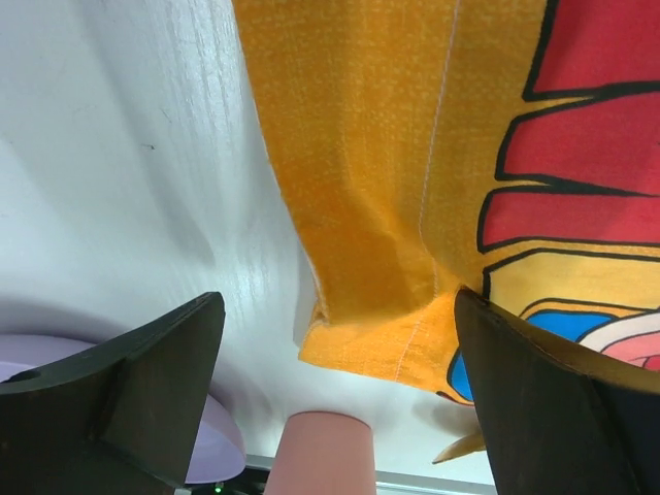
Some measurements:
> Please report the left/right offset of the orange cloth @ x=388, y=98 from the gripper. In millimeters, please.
right by 12 millimeters
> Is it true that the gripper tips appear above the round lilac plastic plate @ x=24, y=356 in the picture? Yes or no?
yes
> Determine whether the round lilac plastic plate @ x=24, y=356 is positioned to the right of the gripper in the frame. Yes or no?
no
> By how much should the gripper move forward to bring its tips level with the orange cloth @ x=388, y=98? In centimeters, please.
1.0 centimeters
